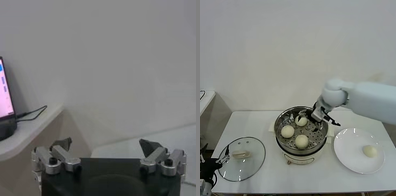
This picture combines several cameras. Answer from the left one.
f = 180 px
- Okay, the surface at (174,47) versus the surface at (195,151): which one's closer to the camera?
= surface at (195,151)
- In this picture, how far from the camera is the surface at (74,49), in mm?
= 642
- Estimate depth: the surface at (161,80). [mm]
= 622
- I want to know how far the surface at (66,90) is from the camera. [mm]
= 687
